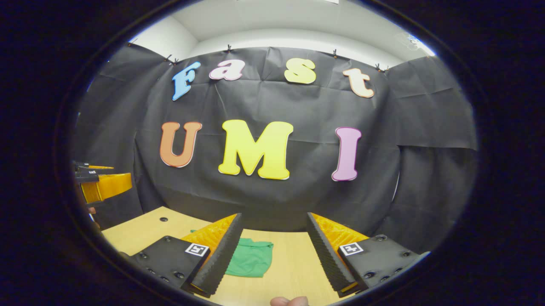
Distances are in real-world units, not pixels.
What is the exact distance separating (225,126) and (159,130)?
1.593ft

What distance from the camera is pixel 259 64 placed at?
0.680 m

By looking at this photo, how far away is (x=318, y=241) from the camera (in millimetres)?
86

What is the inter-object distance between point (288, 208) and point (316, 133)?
1.484 feet

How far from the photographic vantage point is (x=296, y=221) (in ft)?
2.108

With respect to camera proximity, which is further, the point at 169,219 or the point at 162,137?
the point at 162,137

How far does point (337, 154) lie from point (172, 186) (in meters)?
0.934

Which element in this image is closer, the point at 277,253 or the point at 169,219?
the point at 277,253

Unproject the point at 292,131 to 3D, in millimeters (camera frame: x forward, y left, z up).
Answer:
(648, -93, 137)

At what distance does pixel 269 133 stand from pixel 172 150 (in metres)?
0.571

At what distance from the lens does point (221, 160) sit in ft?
2.083

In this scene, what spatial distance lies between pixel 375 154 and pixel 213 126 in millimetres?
903

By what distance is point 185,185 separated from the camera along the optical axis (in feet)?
2.039

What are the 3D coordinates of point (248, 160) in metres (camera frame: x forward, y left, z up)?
(0.633, 0.114, -0.019)

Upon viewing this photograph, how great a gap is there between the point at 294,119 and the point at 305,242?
0.715 metres

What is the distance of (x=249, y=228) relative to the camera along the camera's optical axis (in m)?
0.642

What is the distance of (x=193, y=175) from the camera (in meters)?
0.626

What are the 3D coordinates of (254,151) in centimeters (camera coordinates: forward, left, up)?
(63.6, 8.7, 3.0)

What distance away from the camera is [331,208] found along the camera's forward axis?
63.0 centimetres

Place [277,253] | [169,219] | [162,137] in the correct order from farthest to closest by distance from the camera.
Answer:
[162,137]
[169,219]
[277,253]

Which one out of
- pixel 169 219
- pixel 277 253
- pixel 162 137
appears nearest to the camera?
pixel 277 253

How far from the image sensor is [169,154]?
0.625 metres

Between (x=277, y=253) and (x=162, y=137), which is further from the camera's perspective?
(x=162, y=137)
